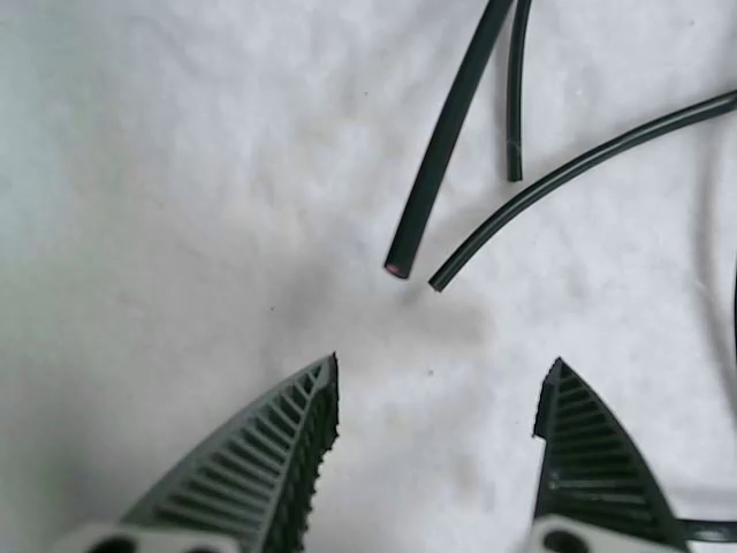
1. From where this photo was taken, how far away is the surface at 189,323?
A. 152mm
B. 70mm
A
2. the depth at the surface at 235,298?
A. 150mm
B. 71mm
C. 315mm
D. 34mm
A
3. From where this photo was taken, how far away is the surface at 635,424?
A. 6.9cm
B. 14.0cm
B
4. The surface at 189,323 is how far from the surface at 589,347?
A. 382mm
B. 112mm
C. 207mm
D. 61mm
B
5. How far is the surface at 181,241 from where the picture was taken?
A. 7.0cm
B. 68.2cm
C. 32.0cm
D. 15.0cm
D
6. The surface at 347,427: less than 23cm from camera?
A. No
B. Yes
B
